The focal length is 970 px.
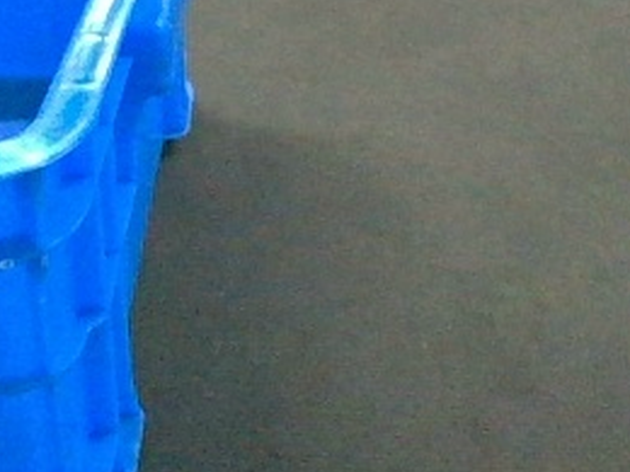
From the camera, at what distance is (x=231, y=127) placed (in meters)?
0.550

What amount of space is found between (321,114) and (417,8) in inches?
7.24

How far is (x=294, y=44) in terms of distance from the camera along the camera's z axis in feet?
2.114

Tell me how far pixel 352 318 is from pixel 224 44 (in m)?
0.277

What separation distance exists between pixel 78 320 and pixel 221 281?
0.168 metres

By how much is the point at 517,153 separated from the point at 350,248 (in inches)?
5.27

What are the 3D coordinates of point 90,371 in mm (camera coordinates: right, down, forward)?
(-67, 40, 292)

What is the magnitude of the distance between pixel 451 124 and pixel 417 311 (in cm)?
17.0

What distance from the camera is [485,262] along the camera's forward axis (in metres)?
0.464

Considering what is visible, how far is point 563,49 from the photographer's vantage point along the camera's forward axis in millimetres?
662

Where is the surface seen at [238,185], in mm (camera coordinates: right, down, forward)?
(-40, -27, 504)

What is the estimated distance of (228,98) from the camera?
1.892 ft

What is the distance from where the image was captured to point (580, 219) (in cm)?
49.6

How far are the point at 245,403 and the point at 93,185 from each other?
0.512 ft

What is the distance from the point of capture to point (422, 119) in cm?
57.1

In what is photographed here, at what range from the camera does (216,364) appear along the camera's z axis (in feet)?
1.316

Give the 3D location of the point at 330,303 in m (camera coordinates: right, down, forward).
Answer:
(0.006, 0.029, 0.433)

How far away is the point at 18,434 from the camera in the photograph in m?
0.274
